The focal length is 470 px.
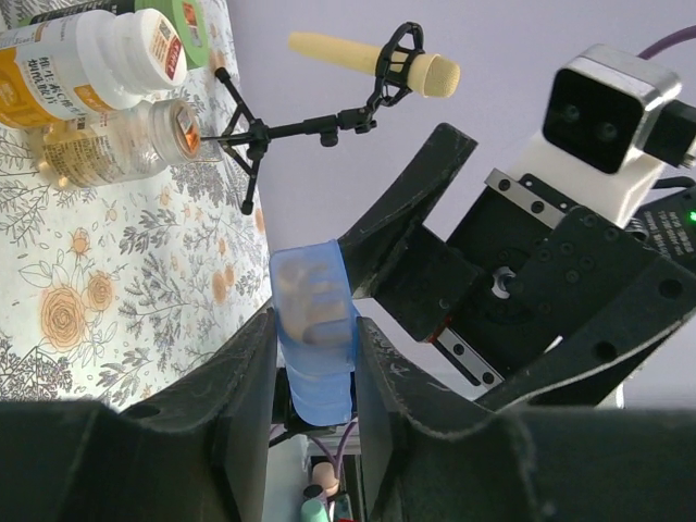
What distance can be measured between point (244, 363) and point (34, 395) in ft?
0.76

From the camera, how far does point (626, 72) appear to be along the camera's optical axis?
196 mm

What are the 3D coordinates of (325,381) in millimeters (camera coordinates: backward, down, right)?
(-149, 38, -7)

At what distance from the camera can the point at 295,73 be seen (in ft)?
2.46

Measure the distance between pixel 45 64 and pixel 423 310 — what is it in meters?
0.23

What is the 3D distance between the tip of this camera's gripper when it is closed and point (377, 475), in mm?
75

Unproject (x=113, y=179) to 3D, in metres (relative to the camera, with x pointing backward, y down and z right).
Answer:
(-0.290, -0.052, -0.150)

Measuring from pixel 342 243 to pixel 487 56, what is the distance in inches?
25.10

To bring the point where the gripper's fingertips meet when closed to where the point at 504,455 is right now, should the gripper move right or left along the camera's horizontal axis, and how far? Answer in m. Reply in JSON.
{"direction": "right", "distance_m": 0.023}

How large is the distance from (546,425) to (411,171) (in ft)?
0.69

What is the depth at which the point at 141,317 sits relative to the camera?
1.241 feet

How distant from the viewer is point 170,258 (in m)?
0.44

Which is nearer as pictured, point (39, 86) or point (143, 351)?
point (39, 86)

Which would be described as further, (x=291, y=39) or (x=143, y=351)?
(x=291, y=39)

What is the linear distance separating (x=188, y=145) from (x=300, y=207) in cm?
50.8

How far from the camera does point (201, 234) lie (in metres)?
0.52

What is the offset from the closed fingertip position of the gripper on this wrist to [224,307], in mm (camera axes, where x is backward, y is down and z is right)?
(-409, 36, -139)

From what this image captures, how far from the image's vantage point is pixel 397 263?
0.26 m

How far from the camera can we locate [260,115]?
2.510 ft

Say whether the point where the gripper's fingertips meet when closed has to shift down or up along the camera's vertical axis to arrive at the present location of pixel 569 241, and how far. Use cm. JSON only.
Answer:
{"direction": "up", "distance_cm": 2.9}

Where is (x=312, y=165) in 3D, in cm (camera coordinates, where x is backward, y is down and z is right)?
(-77.9, -15.8, -6.0)

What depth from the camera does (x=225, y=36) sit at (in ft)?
2.24

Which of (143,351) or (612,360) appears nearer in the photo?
(612,360)

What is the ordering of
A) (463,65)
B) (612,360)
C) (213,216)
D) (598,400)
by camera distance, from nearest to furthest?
(612,360) < (598,400) < (213,216) < (463,65)

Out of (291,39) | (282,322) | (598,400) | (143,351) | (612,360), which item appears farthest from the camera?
(291,39)

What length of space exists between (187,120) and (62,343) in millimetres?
163

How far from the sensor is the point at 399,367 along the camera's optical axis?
10.0 cm
